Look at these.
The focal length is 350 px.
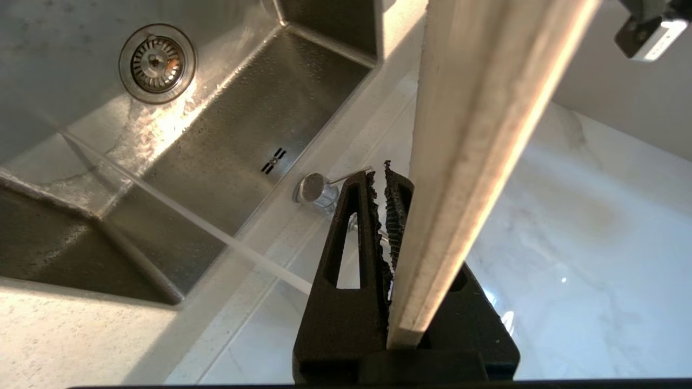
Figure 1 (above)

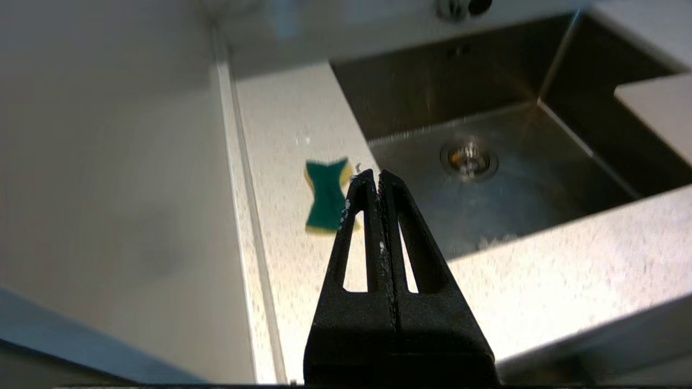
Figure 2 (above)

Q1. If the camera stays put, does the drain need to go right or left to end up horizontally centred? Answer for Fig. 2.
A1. left

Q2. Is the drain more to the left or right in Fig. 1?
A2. left

